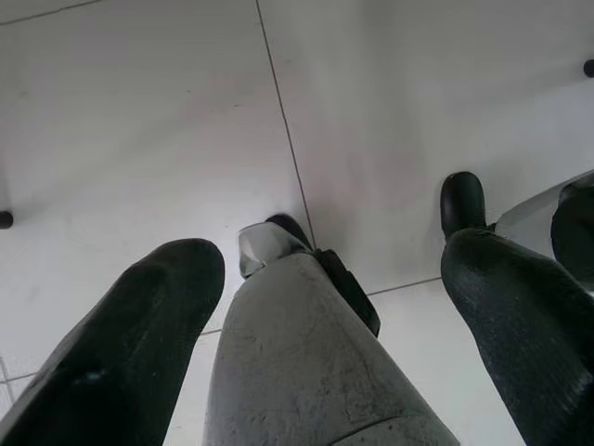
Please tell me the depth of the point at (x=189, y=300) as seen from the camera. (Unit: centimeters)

The camera is 8.2 cm from the point at (x=189, y=300).

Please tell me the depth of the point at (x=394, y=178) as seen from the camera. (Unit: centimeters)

The camera is 60.1 cm from the point at (x=394, y=178).

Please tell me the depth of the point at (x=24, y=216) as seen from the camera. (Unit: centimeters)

The camera is 61.2 cm from the point at (x=24, y=216).

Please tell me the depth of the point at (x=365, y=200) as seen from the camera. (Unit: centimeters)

The camera is 60.6 cm from the point at (x=365, y=200).

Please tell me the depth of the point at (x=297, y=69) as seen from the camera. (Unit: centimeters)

The camera is 58.7 cm from the point at (x=297, y=69).

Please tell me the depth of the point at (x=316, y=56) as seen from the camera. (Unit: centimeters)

The camera is 58.3 cm from the point at (x=316, y=56).

